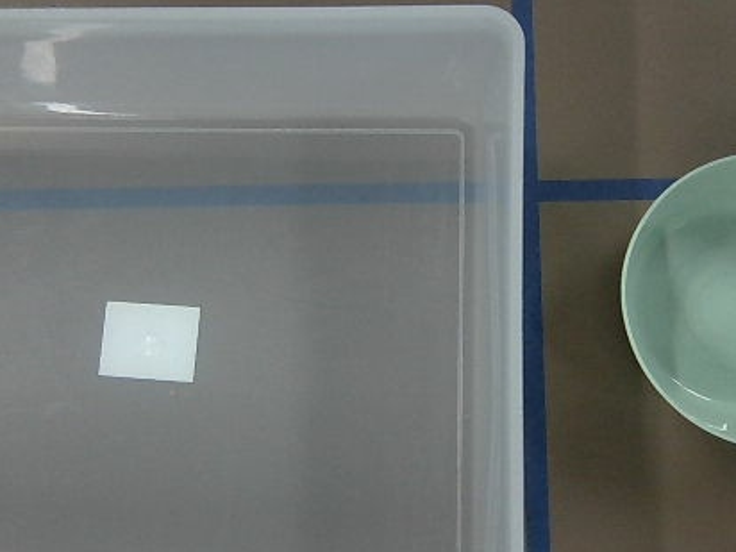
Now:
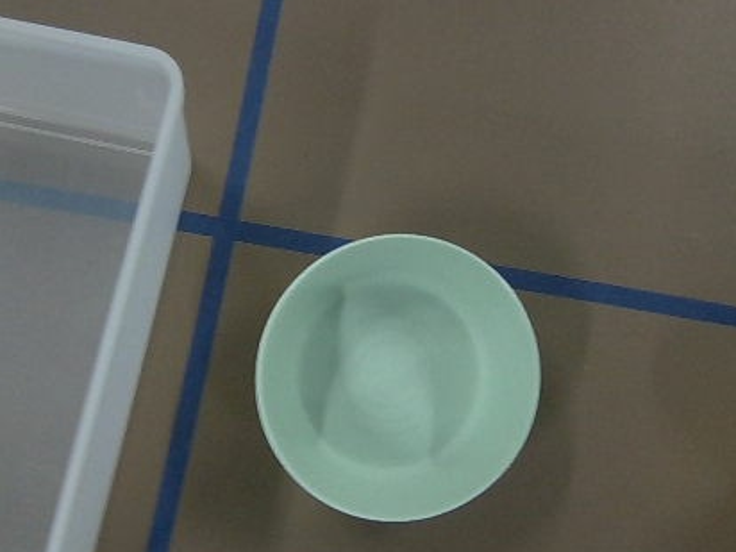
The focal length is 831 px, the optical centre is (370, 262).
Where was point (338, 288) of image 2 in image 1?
[661, 229]
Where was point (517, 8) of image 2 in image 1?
out of view
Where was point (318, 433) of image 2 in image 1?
[674, 377]
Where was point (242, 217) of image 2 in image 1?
[540, 176]
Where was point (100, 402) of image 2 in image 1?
[515, 367]
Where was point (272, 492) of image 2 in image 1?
[638, 446]
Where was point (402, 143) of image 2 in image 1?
[692, 70]
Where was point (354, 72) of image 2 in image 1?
[626, 8]
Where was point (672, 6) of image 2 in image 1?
out of view
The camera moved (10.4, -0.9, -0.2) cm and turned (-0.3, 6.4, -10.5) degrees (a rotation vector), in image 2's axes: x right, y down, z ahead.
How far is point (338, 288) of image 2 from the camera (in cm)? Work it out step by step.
In image 1: (661, 229)
Lens distortion: small
Corrected for the turn = (661, 229) rotated by (0.3, -6.4, 10.5) degrees = (562, 269)
Disparity in x = 562 − 338 = 224 px
Pixels from centre = 562 − 370 = 192 px
Depth = (focal length × move right − pixels from centre × move ahead) / disparity = (831 × 10.4 − 192 × (-0.2)) / 224 = (8642.4 − (-38.4)) / 224 = 8680.8 / 224 = 38.8 cm
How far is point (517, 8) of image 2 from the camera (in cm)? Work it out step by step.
In image 1: out of view, so can't triangulate
Estimated depth ≈ 41.6 cm
